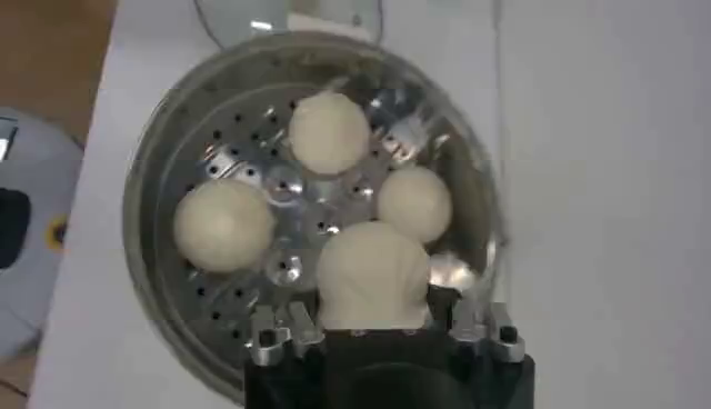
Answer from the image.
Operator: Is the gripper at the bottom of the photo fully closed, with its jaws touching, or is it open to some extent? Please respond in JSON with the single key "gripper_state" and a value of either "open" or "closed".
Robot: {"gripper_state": "open"}
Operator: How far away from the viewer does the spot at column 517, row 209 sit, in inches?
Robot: 23
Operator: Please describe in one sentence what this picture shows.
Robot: The picture shows a view from above of a round, perforated metal steamer holding pale, rounded pieces that resemble dough buns, with a black and silver gripper positioned at the lower edge next to one of them.
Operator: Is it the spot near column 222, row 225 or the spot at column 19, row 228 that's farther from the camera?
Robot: spot at column 19, row 228
